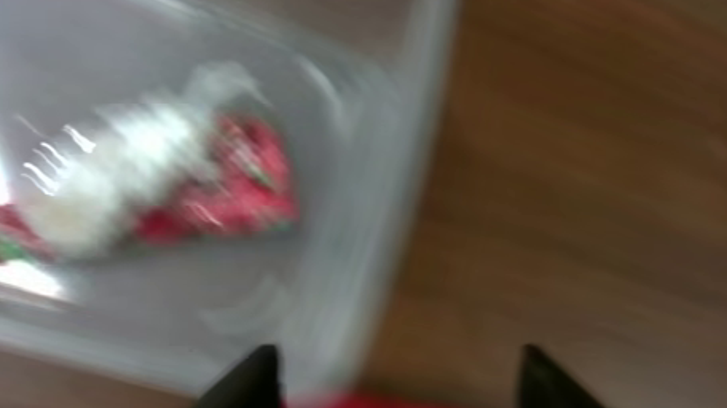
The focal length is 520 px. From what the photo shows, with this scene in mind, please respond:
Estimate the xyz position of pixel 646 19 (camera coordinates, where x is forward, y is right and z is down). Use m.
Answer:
(0.381, 0.220, -0.143)

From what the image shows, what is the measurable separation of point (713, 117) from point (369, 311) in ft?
1.007

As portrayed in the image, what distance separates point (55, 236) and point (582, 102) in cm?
31.3

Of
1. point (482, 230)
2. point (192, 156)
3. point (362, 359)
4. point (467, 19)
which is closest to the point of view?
point (192, 156)

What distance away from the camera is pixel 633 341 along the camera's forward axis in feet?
0.987

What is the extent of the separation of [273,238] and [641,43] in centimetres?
31.1

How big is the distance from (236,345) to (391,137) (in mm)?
137

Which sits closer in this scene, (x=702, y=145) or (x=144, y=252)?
(x=144, y=252)

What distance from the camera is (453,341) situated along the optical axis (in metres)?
0.274

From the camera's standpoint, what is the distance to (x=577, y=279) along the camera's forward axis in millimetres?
303

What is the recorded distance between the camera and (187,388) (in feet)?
0.773

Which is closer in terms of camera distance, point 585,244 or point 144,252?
point 144,252

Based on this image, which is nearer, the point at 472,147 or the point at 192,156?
the point at 192,156

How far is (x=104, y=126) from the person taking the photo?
254mm

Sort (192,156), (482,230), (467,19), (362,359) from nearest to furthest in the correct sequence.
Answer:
(192,156) < (362,359) < (482,230) < (467,19)

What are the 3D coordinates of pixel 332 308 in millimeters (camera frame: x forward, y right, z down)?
(259, -15, 51)

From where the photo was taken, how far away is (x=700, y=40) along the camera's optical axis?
1.279ft

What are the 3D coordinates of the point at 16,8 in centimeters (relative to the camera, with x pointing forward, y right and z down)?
(26.0, -16.8, -9.5)

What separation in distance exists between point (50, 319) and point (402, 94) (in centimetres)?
20.7

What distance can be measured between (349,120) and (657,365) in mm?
234

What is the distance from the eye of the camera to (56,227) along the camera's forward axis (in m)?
0.226

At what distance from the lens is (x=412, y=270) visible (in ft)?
0.916

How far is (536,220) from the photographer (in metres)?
0.307
